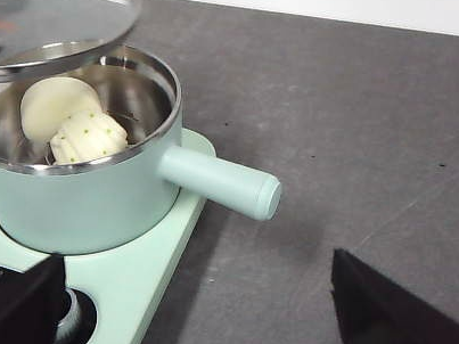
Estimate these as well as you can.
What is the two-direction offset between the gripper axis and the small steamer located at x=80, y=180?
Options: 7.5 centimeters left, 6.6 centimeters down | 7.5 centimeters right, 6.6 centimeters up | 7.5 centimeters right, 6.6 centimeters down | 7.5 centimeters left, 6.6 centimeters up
7.5 centimeters left, 6.6 centimeters down
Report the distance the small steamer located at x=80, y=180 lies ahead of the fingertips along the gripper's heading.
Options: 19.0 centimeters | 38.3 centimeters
19.0 centimeters
